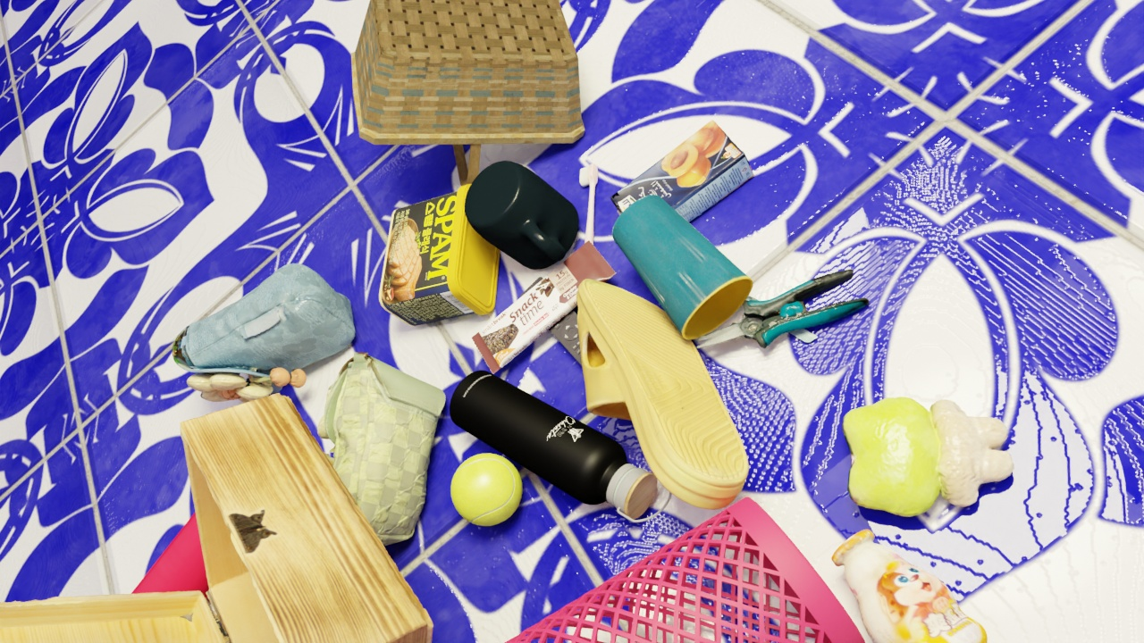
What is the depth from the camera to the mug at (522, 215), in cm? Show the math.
Edge pixels: (473, 180), (570, 249)
Real span parallel to the image plane: about 12.1 cm
Apparent span = sqrt((570 - 473)^2 + (249 - 180)^2) = 119 px
Focal length: about 820 px
Distance from the camera = focal length * real span / apparent span = 820 * 12.1 / 119 = 83.4 cm
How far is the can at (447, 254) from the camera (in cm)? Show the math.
Edge pixels: (438, 196), (437, 322)
Real span parallel to the image plane: about 13.8 cm
Apparent span = sqrt((438 - 437)^2 + (322 - 196)^2) = 126 px
Distance from the camera = focal length * real span / apparent span = 820 * 13.8 / 126 = 89.8 cm
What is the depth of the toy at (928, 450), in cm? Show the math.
Edge pixels: (851, 461), (1013, 462)
Real span parallel to the image plane: about 12.0 cm
Apparent span = sqrt((1013 - 851)^2 + (462 - 461)^2) = 162 px
Distance from the camera = focal length * real span / apparent span = 820 * 12.0 / 162 = 60.7 cm
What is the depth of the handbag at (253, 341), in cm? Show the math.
Edge pixels: (192, 388), (343, 295)
Real span parallel to the image plane: about 20.1 cm
Apparent span = sqrt((343 - 192)^2 + (388 - 295)^2) = 177 px
Distance from the camera = focal length * real span / apparent span = 820 * 20.1 / 177 = 93.1 cm
